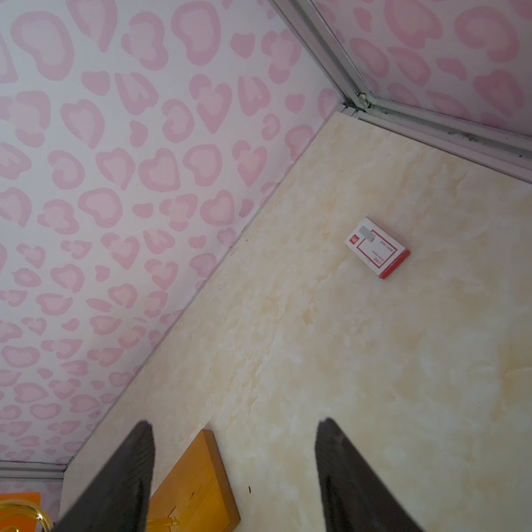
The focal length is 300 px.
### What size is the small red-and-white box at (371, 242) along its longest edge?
Approximately 0.069 m

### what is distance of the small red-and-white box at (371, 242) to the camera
Approximately 0.355 m

